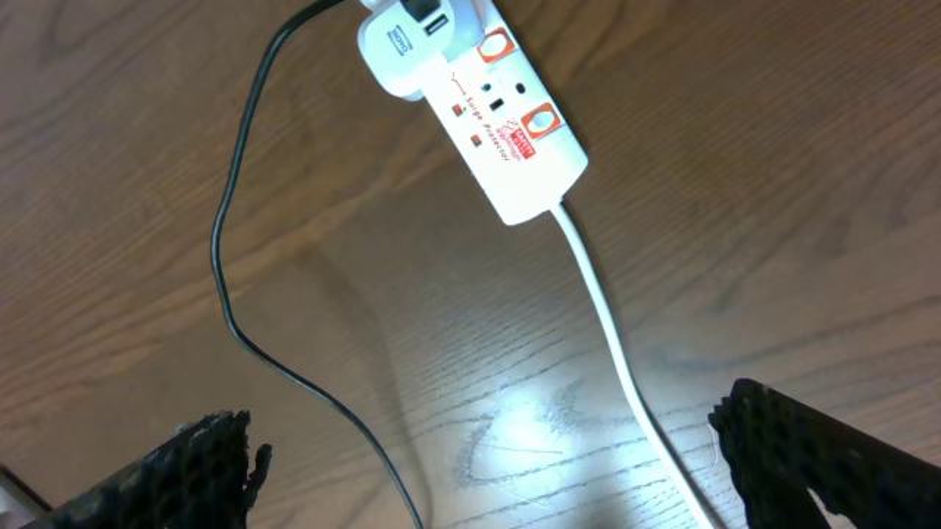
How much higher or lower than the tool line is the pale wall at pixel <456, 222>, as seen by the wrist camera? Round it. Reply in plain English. This image doesn't seem to have a pale wall in it.
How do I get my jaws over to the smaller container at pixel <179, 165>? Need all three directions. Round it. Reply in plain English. This photo doesn't show any smaller container.
